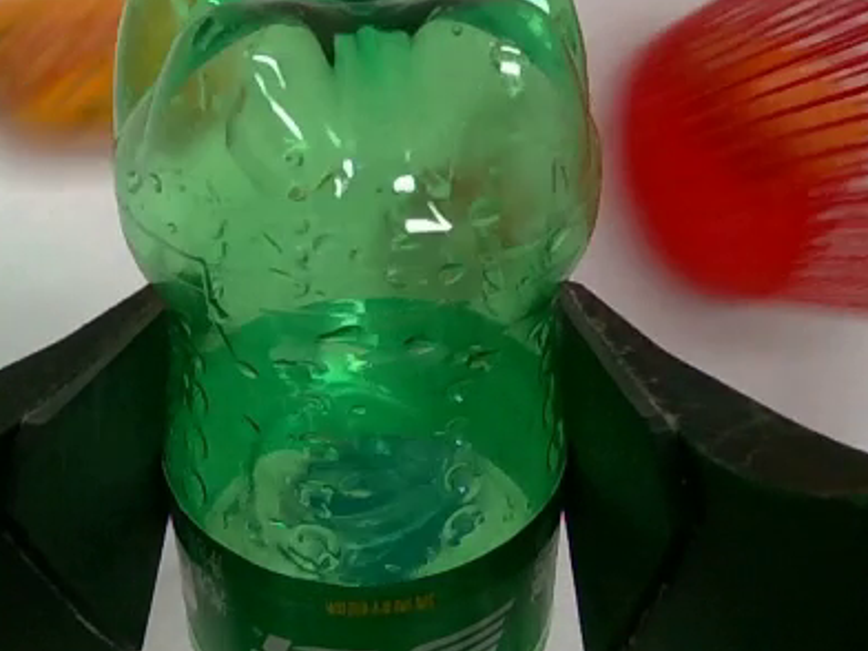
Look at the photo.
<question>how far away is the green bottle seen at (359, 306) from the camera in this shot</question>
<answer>4 in</answer>
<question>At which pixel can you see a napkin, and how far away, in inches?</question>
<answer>I can't spot any napkin.</answer>
